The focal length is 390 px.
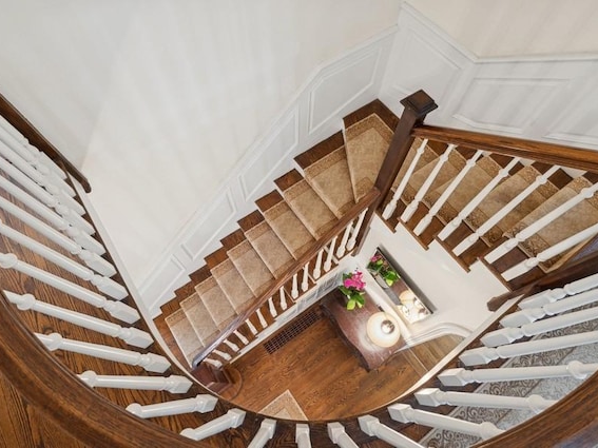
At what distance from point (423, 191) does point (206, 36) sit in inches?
56.3

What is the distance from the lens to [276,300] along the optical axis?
11.7ft

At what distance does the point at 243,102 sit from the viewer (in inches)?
101

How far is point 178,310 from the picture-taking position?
12.2ft

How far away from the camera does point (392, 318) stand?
13.4 feet

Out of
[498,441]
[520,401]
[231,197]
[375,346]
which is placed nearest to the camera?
[498,441]

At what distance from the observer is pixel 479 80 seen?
2.81 metres

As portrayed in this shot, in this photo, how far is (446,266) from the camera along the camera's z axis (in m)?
2.52

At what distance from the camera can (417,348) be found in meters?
4.17

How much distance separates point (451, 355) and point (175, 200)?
6.78 ft

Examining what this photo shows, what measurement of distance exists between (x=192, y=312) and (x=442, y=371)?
8.36ft

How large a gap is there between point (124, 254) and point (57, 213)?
56.3 inches

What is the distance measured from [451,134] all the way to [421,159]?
141 cm

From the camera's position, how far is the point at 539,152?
1438mm

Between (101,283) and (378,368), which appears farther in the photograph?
(378,368)

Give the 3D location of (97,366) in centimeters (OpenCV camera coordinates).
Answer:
(-72, 51, 140)

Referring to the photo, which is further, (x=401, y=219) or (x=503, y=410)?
(x=401, y=219)

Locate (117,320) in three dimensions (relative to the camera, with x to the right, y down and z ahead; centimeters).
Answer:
(-73, 39, 157)

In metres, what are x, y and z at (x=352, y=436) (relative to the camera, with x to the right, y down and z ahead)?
(0.21, 0.84, 1.54)

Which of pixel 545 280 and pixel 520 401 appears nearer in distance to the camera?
pixel 520 401

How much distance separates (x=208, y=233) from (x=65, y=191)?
5.21ft

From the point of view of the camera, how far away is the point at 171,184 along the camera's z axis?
107 inches

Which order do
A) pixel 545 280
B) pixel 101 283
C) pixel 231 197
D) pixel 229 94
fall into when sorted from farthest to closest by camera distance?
pixel 231 197 → pixel 229 94 → pixel 545 280 → pixel 101 283
